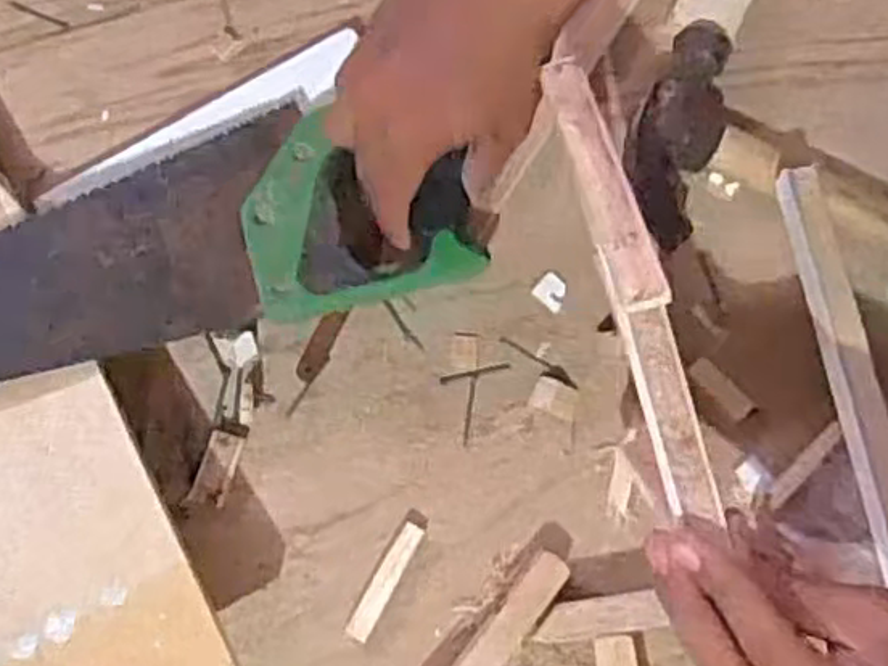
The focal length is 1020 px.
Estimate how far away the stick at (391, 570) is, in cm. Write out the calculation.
Edge pixels: (420, 514), (351, 641)
Physical size ≈ 7.5 cm
Apparent size = √((420 − 351)² + (641 − 514)²) = 145 px
Distance = focal length × physical size / apparent size = 1020 × 7.5 / 145 = 52.8 cm
